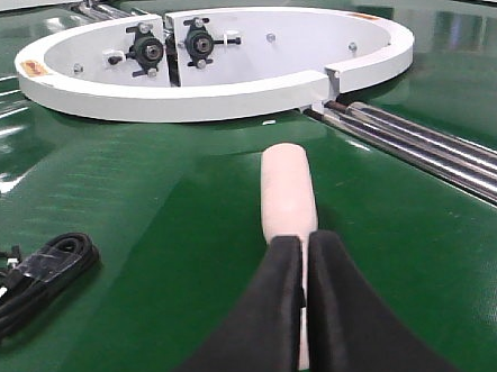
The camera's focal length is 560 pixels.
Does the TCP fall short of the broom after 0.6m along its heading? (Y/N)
N
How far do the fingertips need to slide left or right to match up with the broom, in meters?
left 0.009
